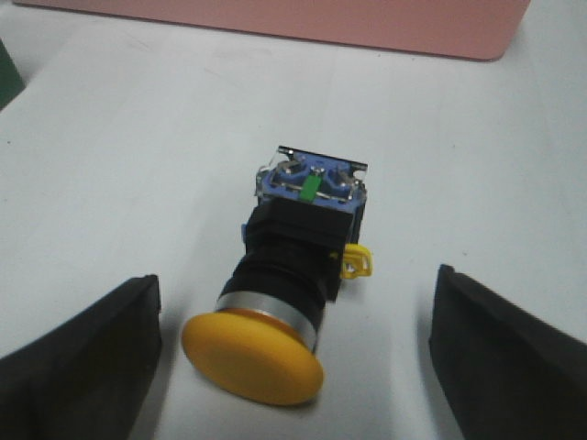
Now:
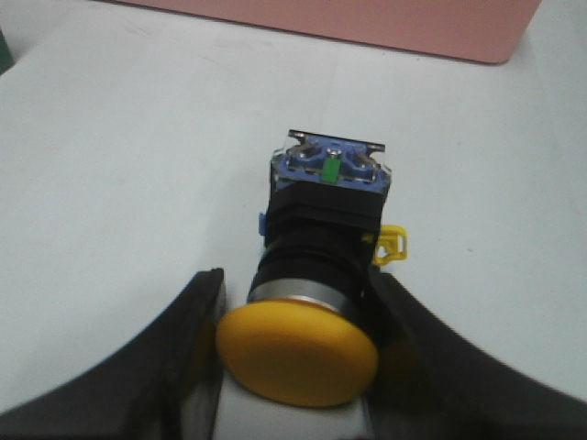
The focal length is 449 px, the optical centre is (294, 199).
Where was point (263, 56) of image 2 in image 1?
[261, 64]
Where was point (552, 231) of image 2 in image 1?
[541, 231]
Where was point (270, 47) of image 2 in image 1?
[267, 54]
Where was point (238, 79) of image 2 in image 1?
[237, 90]
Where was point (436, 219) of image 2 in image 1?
[428, 224]
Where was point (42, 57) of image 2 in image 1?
[51, 77]
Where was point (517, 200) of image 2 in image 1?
[508, 201]
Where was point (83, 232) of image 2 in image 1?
[98, 251]
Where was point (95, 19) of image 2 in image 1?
[99, 35]
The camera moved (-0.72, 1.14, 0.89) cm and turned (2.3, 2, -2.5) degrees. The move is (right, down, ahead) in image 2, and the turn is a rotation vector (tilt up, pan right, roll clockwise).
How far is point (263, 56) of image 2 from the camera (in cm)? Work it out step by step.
Same point in image 1: (261, 64)
Lens distortion: small
Without the rotation = (261, 64) rotated by (-2.3, -2, 2.5) degrees = (251, 81)
Disparity in y = 81 - 56 = 25 px
Pixels from centre = 81 - 199 = -118 px
Depth = (focal length · move down - pixels from centre · move ahead) / disparity = (449 · 1.14 - (-118) · 0.89) / 25 = (511.86 - (-105.02)) / 25 = 616.88 / 25 = 24.7 cm
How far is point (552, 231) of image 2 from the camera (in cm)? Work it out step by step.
Same point in image 1: (541, 231)
Lens distortion: small
Without the rotation = (541, 231) rotated by (-2.3, -2, 2.5) degrees = (520, 259)
Disparity in x = 520 - 552 = -32 px
Pixels from centre = 520 - 294 = 226 px
Depth = (focal length · move right - pixels from centre · move ahead) / disparity = (449 · (-0.72) - 226 · 0.89) / (-32) = (-323.28 - 201.14) / (-32) = -524.42 / (-32) = 16.4 cm
